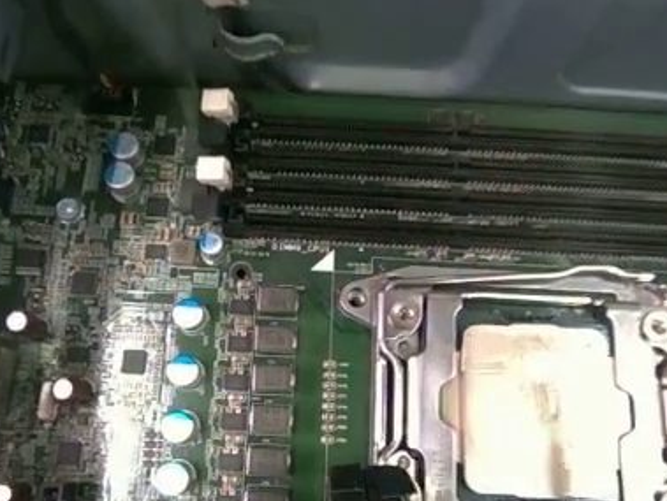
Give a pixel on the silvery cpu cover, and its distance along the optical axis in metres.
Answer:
(400, 368), 0.185 metres

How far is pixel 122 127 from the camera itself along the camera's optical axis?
20.4 cm

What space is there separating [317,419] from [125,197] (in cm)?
8.2

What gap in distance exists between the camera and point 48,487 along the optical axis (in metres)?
0.167

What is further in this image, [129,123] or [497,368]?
[129,123]

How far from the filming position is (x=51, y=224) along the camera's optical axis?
7.68 inches

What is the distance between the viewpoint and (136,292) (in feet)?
0.627

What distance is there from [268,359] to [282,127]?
0.067 m

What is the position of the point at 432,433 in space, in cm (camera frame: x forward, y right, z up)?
(18.0, 2.5, -4.7)

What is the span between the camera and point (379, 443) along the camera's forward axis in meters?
0.181

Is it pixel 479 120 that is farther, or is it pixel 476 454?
pixel 479 120

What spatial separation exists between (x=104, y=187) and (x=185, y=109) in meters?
0.033

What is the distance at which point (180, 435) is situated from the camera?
17.5 cm

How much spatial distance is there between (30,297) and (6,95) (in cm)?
6.3

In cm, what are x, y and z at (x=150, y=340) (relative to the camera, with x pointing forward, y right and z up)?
(18.8, -4.9, -2.4)

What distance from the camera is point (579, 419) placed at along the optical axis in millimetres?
181

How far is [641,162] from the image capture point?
0.208 meters
